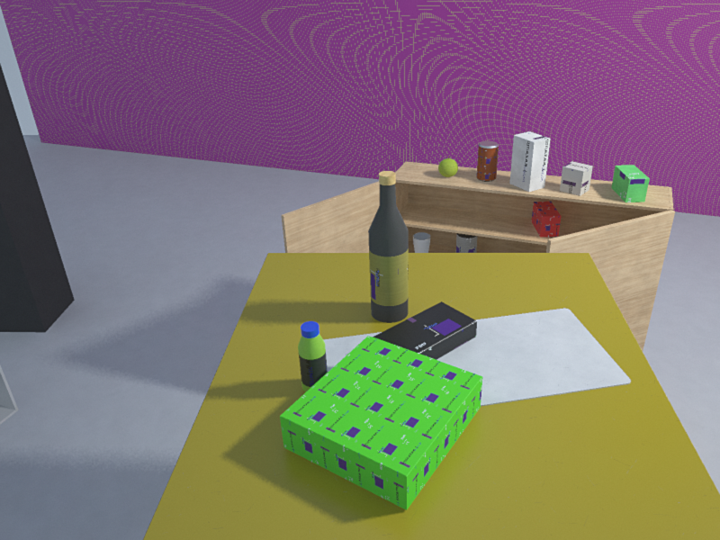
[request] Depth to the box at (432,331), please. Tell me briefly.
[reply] It's about 44.3 inches away.
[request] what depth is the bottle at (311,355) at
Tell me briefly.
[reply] It's about 39.5 inches away.
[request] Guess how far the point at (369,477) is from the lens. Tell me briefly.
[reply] About 33.2 inches.
